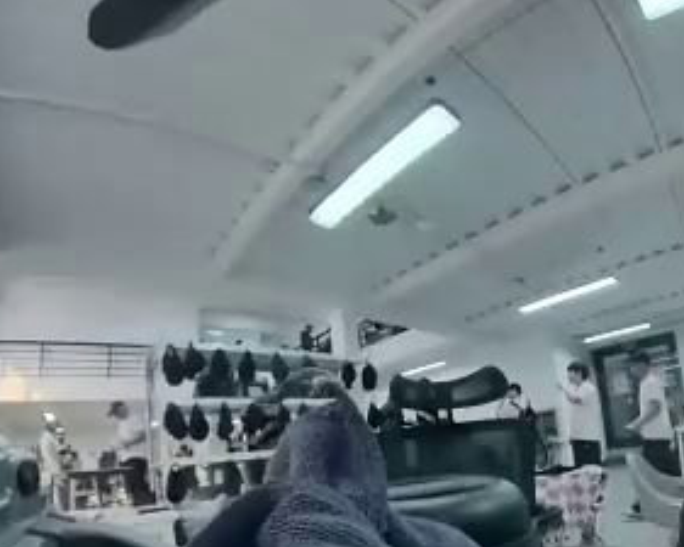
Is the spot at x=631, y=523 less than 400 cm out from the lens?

Yes.

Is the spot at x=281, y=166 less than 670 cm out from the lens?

Yes.

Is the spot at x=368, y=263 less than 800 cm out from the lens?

Yes.

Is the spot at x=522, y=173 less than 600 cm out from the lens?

Yes.

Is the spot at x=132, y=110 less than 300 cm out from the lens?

Yes.

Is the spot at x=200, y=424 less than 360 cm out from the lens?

Yes.

